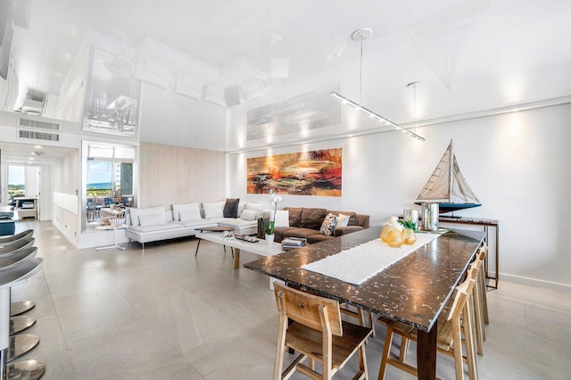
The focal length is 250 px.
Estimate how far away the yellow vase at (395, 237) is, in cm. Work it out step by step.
Opposite edges: (384, 241), (403, 241)
Physical span ≈ 15.9 cm
Span in the image = 403 − 384 = 19 px
Distance from the camera = focal length × physical span ÷ span in the image = 250 × 15.9 ÷ 19 = 209.2 cm
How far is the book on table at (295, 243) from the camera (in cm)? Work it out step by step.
Opposite edges: (281, 244), (306, 241)
Physical span ≈ 33.4 cm
Span in the image = √((306 − 281)² + (244 − 241)²) = 25 px
Distance from the camera = focal length × physical span ÷ span in the image = 250 × 33.4 ÷ 25 = 334.0 cm
